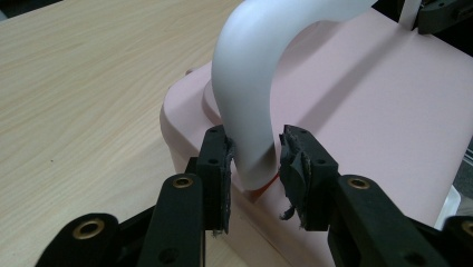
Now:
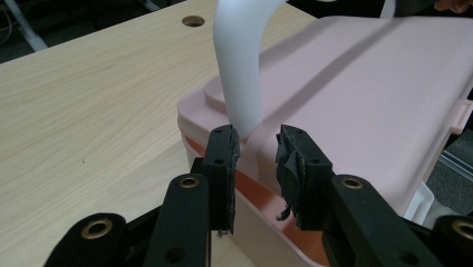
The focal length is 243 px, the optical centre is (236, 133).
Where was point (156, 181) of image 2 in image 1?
[141, 181]
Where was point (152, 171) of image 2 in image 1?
[135, 169]
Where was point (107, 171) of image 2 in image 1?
[82, 171]
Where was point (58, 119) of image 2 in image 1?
[18, 109]
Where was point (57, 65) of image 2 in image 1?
[13, 42]
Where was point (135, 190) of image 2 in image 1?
[117, 192]
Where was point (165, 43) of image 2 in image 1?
[144, 16]
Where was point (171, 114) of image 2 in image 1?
[154, 100]
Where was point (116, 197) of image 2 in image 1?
[94, 201]
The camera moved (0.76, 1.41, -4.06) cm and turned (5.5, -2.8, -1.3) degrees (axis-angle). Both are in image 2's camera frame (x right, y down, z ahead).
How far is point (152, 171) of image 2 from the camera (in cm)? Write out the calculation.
Same point in image 1: (135, 169)
Lens distortion: small
Corrected for the turn = (135, 169) rotated by (-5.5, 2.8, 1.3) degrees = (146, 190)
Parallax in y = 190 - 171 = 19 px
Pixels from centre = 190 - 133 = 57 px
Depth = (focal length · move down - pixels from centre · move ahead) / parallax = (243 · 1.41 - 57 · (-4.06)) / 19 = (342.63 - (-231.42)) / 19 = 574.05 / 19 = 30.2 cm
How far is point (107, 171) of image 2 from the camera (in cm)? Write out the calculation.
Same point in image 1: (82, 171)
Lens distortion: small
Corrected for the turn = (82, 171) rotated by (-5.5, 2.8, 1.3) degrees = (94, 190)
Parallax in y = 190 - 171 = 19 px
Pixels from centre = 190 - 133 = 57 px
Depth = (focal length · move down - pixels from centre · move ahead) / parallax = (243 · 1.41 - 57 · (-4.06)) / 19 = (342.63 - (-231.42)) / 19 = 574.05 / 19 = 30.2 cm
